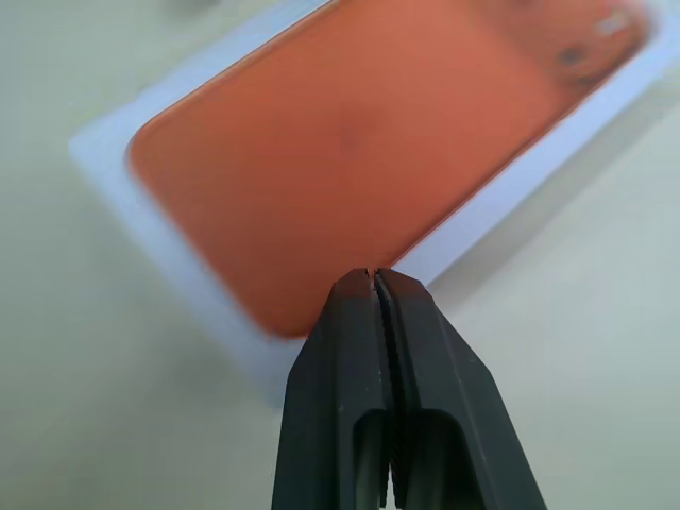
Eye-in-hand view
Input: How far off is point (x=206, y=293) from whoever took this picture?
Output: 0.112 meters
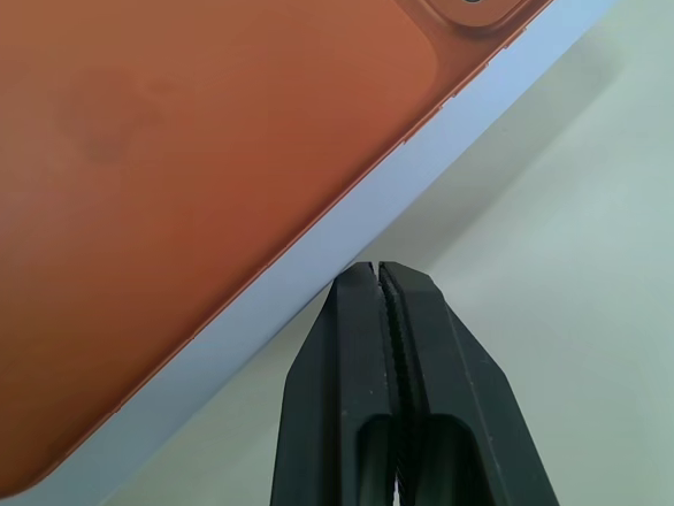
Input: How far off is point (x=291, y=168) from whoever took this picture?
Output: 0.089 meters
